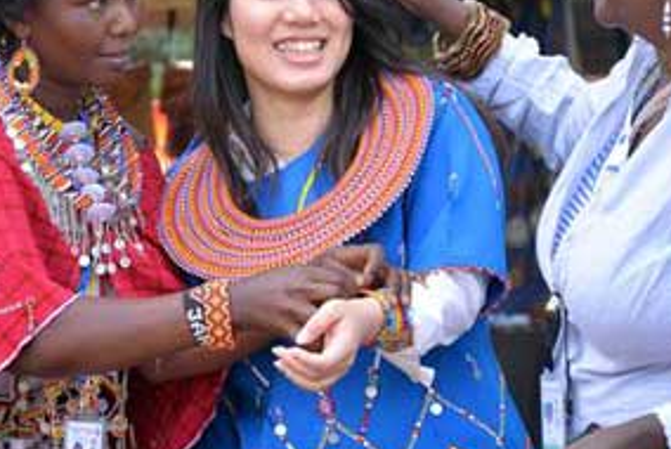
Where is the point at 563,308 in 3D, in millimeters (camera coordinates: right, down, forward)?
(344, 126, 2834)

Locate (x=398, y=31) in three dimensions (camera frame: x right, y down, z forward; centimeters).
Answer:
(11, -33, 317)

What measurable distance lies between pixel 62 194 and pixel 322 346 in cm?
56

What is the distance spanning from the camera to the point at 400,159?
2970 mm

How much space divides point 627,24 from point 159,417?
1.03 m

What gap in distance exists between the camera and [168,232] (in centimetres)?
312

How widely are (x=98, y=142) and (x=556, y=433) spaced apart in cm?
92

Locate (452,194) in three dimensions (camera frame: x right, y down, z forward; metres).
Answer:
(0.19, -0.05, 2.96)

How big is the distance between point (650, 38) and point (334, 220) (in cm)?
56

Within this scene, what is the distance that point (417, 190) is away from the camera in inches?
118

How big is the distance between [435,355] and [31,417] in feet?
2.18

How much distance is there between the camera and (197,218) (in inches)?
122

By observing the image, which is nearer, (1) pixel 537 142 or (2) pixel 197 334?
(2) pixel 197 334

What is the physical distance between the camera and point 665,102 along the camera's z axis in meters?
2.80

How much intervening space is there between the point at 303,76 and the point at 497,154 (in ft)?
1.17

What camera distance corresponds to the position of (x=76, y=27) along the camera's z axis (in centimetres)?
298

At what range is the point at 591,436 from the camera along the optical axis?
2536 mm

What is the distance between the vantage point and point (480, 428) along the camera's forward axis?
9.73 ft

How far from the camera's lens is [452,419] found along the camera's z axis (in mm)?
2947
